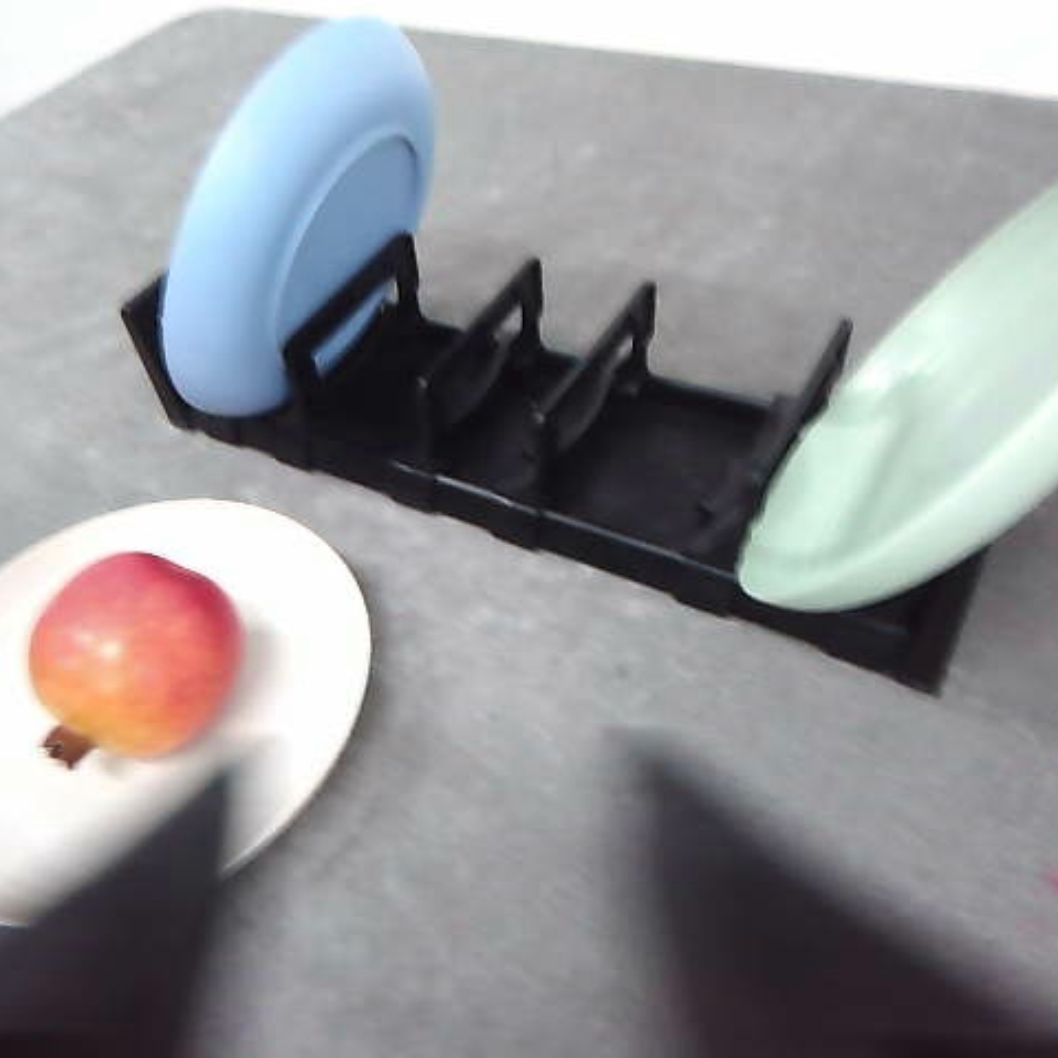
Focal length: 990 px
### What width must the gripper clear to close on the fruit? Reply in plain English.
Maybe 3.1 in.

